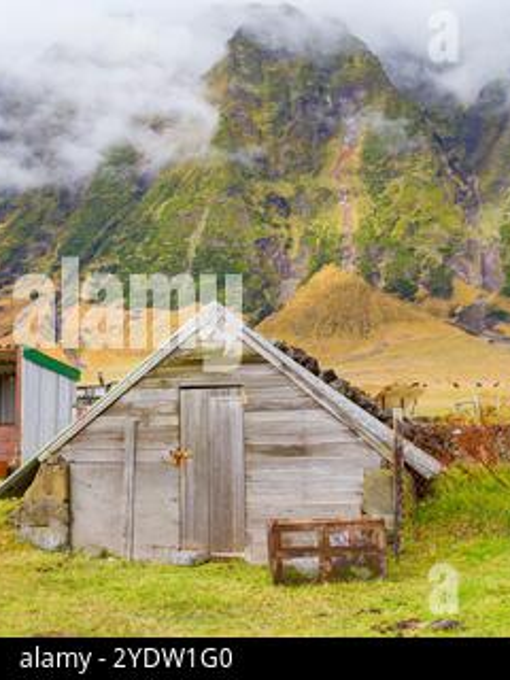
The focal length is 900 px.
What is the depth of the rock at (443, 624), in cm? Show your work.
Edge pixels: (429, 624), (461, 624)
True size ≈ 33.8 cm
Size in pixels = 461 - 429 = 32 px
Depth = focal length · true size / size in pixels = 900 · 33.8 / 32 = 950.6 cm
